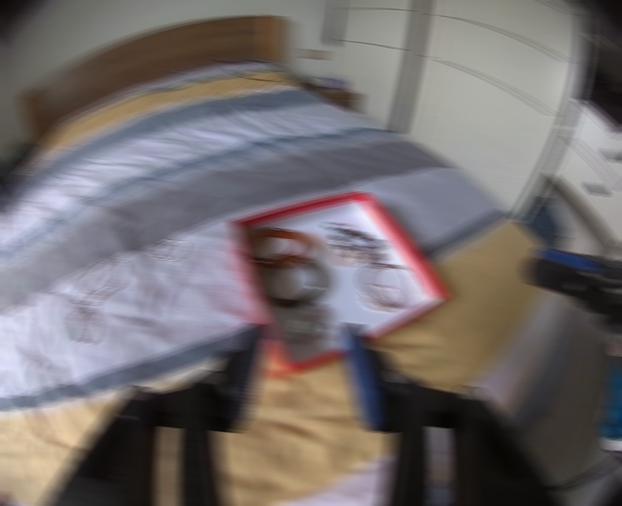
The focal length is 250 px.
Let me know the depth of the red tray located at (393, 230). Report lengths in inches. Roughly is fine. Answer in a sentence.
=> The camera sees the red tray located at (393, 230) at a depth of 13 in.
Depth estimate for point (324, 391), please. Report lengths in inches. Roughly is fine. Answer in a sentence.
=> Seen from the camera, point (324, 391) lies at a depth of 9 in.
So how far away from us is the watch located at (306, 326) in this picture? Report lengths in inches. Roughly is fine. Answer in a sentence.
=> The depth at the watch located at (306, 326) is 11 in.
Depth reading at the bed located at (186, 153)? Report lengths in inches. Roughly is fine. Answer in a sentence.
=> In camera coordinates, the bed located at (186, 153) has a depth of 21 in.
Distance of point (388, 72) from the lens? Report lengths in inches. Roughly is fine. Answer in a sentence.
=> Point (388, 72) appears at a camera distance of 49 in.
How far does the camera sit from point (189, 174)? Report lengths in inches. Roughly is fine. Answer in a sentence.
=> Measured from the camera, point (189, 174) is 18 in away.
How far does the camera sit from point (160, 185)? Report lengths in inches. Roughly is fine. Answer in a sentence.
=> The z-distance from the camera to point (160, 185) is 17 in.
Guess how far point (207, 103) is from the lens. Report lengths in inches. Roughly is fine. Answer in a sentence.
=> Looking through the camera, point (207, 103) is about 35 in away.
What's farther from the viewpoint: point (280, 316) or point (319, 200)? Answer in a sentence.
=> Comparing point (319, 200) and point (280, 316), the more distant object is point (319, 200).
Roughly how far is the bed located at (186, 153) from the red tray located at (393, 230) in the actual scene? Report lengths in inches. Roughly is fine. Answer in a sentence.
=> The segment joining the bed located at (186, 153) and the red tray located at (393, 230) has a length of 20 in.
